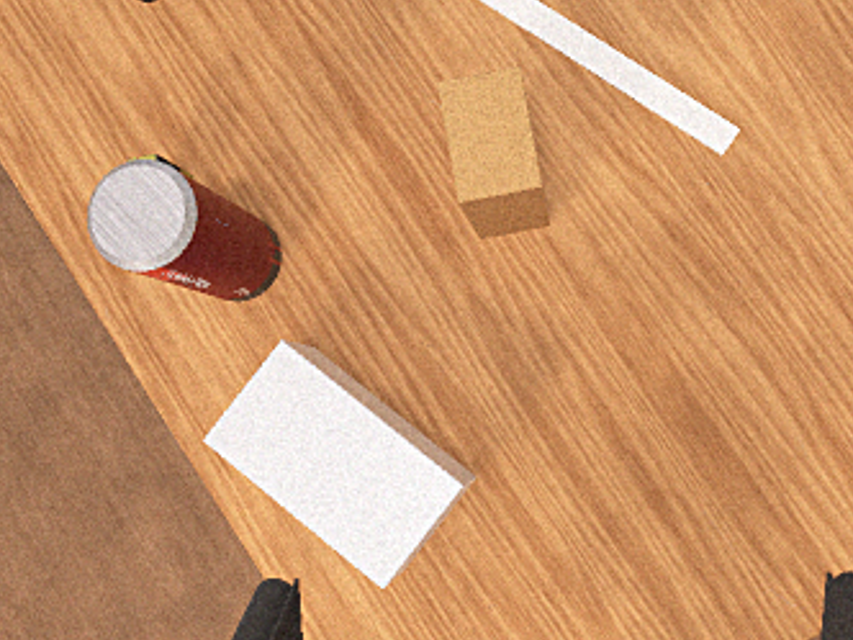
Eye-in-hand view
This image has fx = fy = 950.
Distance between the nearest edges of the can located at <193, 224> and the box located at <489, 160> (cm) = 11.8
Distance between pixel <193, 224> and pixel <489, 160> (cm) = 14.3
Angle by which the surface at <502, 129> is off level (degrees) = 0
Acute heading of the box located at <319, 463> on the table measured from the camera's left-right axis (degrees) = 39
